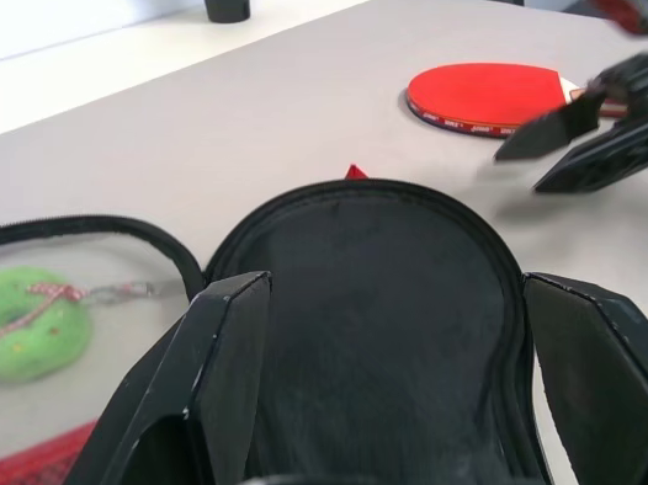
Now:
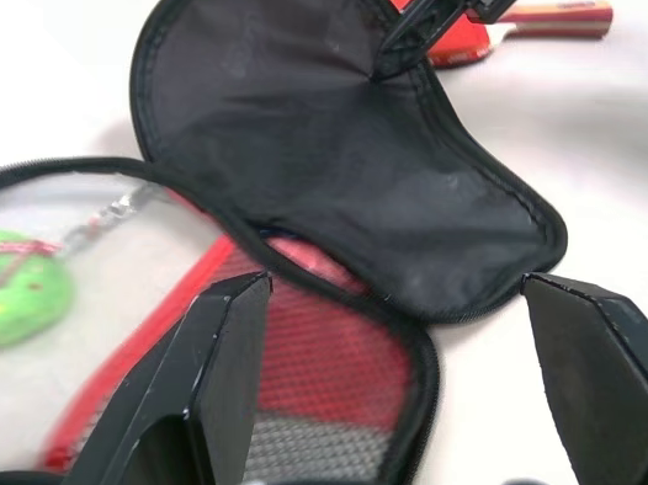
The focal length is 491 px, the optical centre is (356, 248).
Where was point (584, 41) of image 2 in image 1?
hidden
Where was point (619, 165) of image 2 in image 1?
out of view
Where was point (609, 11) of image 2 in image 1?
out of view
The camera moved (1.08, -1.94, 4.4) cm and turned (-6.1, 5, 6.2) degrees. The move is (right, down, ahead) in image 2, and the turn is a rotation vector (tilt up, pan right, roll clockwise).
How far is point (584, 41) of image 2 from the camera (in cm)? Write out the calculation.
Same point in image 1: hidden, so can't triangulate
Depth by eye ~ 39.7 cm
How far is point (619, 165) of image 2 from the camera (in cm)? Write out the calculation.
Same point in image 1: out of view, so can't triangulate
Depth by eye ~ 28.6 cm
